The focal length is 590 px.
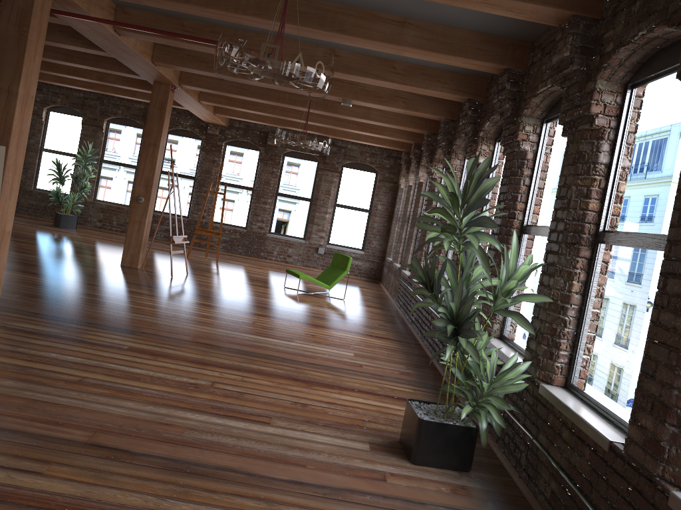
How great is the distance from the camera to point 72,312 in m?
6.14

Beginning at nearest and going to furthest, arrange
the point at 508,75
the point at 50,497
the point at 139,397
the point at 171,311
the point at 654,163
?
the point at 50,497
the point at 654,163
the point at 139,397
the point at 508,75
the point at 171,311

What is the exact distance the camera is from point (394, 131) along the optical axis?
11.2m

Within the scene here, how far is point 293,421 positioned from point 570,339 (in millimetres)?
1993

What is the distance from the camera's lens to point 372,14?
209 inches

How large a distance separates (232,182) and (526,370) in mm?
11508

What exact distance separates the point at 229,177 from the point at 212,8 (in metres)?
9.59

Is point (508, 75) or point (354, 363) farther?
point (354, 363)

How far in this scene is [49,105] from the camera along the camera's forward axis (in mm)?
14350

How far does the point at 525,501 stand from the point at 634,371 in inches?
45.4

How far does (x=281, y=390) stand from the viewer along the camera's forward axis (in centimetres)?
488

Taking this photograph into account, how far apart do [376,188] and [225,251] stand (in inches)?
160

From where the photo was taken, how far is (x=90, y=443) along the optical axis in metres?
3.32

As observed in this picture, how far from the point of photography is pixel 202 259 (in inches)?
499

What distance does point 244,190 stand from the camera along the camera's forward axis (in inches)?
579

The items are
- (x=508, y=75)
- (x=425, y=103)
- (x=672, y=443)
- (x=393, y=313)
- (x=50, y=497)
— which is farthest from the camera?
(x=393, y=313)

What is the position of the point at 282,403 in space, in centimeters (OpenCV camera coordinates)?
(-45, 137, 458)

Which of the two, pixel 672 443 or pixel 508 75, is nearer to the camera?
pixel 672 443

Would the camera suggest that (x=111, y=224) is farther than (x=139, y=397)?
Yes

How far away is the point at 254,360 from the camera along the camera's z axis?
18.5 feet

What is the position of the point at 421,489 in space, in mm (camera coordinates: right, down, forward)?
(485, 1571, 3537)

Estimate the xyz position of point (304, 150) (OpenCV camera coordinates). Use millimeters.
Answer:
(-537, -1150, 8736)

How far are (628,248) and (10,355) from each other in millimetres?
4413
